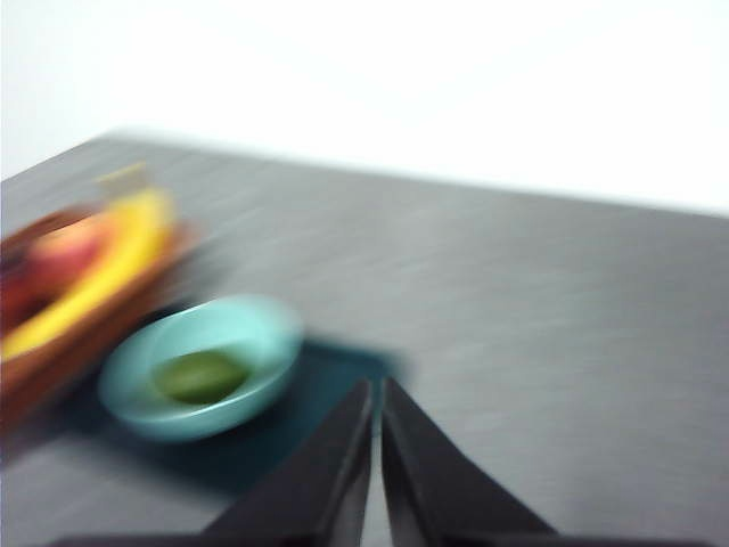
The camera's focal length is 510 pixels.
Operator: Camera-to-avocado range?
Robot: ~0.38 meters
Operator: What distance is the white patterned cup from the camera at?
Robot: white patterned cup not found
